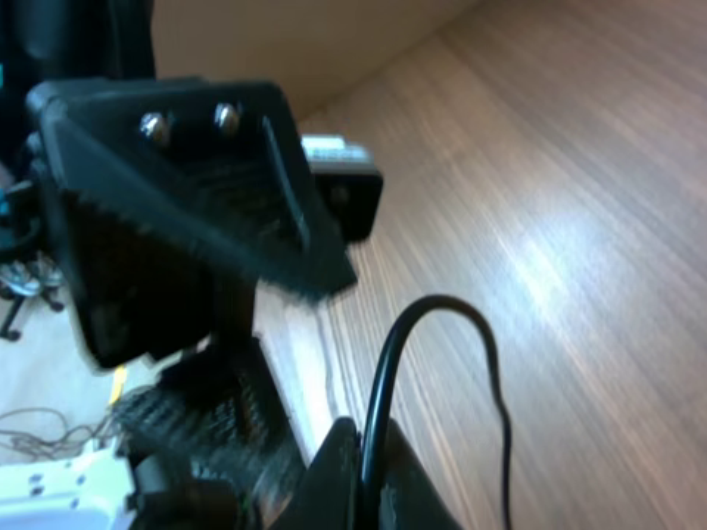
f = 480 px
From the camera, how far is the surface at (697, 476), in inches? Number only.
14.0
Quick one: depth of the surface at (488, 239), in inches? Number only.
21.0
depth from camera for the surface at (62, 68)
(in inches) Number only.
7.2
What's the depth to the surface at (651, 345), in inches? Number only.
16.2
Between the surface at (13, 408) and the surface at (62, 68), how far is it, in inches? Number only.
93.7
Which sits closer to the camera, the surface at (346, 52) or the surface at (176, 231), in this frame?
surface at (176, 231)
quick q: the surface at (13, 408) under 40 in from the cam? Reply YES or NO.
NO
